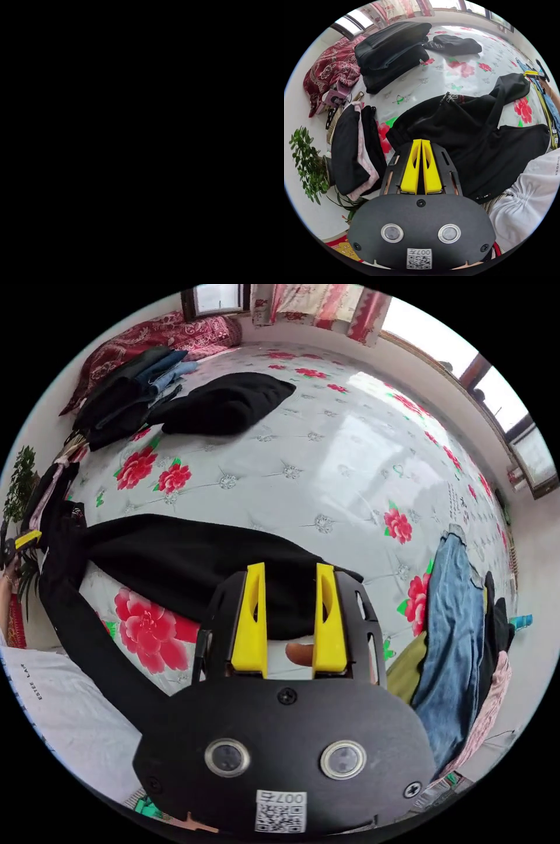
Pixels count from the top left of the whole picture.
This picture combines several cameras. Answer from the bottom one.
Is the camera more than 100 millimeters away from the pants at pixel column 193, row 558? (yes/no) yes
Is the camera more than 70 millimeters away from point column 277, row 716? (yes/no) no
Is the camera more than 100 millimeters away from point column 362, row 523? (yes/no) yes
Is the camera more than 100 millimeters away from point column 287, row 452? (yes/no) yes
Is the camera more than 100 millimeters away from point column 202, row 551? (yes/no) yes
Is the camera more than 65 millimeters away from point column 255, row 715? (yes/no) no
